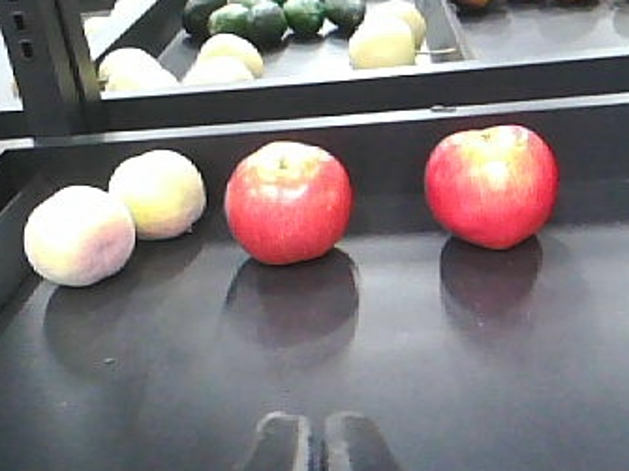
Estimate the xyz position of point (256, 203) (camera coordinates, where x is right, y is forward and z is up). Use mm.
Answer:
(-44, 688, 23)

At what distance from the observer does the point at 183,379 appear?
0.602 metres

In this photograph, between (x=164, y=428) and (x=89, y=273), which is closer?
(x=164, y=428)

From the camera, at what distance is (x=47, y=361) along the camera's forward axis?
0.641 m

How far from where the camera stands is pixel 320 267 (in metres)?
0.719

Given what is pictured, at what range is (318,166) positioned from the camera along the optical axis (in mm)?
701

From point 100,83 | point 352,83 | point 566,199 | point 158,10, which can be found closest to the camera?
point 566,199

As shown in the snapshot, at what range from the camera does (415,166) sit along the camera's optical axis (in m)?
0.804

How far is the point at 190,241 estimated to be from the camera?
2.573ft

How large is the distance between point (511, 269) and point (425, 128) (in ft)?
0.544

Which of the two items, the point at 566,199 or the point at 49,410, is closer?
the point at 49,410

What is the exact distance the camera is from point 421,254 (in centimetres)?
71.9

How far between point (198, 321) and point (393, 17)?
53.0 cm

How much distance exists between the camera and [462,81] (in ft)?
2.893

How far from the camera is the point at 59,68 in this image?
2.789 ft

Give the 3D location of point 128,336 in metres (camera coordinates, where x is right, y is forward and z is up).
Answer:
(-0.132, 0.657, -0.072)

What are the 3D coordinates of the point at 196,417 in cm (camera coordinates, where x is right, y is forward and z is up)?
(-7.2, 56.3, -11.1)

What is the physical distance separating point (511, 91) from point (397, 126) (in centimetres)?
15.3

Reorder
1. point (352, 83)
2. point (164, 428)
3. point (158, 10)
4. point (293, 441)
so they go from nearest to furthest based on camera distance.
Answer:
point (293, 441) → point (164, 428) → point (352, 83) → point (158, 10)

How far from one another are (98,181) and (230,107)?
0.152 meters

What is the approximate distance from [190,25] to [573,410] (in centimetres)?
96.0

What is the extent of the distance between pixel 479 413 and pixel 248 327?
0.618 feet
